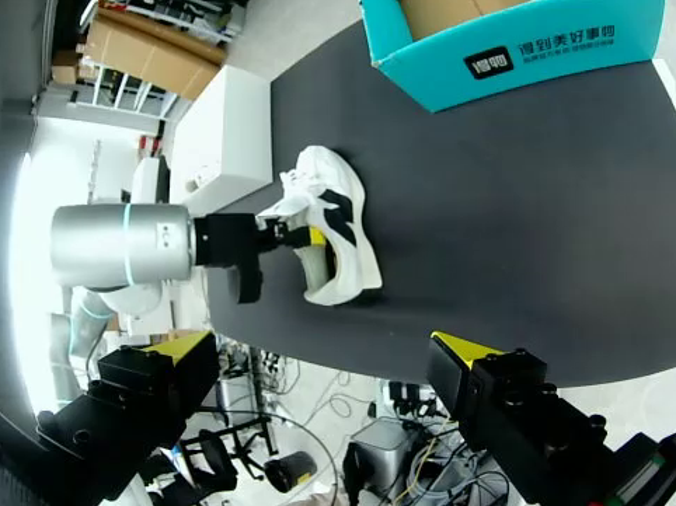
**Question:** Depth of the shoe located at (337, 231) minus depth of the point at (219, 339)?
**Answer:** -1811mm.

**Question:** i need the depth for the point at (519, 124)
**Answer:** 319mm.

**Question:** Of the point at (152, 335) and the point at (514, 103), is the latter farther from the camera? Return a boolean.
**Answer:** False

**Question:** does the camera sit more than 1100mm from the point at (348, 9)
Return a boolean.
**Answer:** True

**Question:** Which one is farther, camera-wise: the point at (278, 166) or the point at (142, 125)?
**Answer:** The point at (142, 125).

